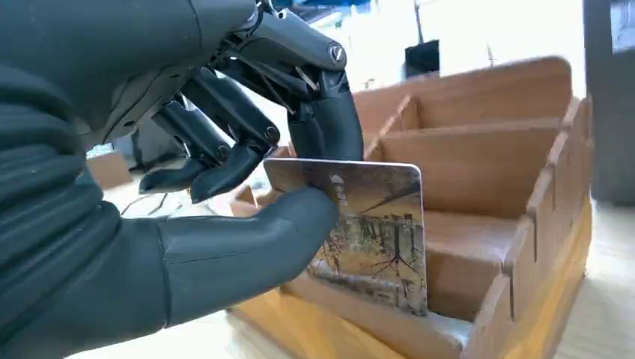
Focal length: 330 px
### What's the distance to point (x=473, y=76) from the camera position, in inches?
About 8.9 in

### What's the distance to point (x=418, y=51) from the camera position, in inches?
About 111.0 in

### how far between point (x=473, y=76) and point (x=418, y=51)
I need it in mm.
About 2911 mm

